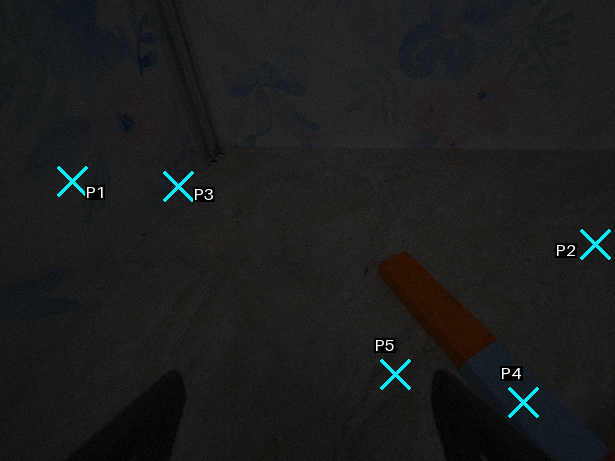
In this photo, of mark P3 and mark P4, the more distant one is mark P3.
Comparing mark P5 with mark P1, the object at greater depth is mark P1.
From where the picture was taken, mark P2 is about 23 centimeters away.
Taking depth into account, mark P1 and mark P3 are 16 centimeters apart.
